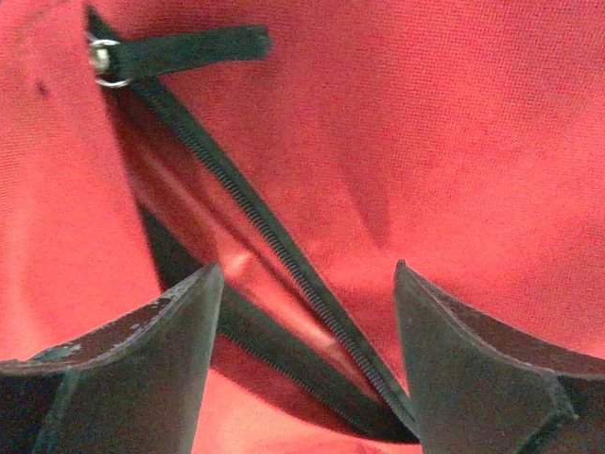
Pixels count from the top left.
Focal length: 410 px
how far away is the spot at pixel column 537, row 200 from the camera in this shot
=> 15 cm
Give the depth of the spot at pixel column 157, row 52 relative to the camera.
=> 13 cm
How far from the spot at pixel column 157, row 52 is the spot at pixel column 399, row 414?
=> 18 cm
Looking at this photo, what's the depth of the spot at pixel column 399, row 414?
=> 18 cm
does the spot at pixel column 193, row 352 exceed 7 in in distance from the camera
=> nope
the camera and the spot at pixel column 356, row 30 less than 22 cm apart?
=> yep
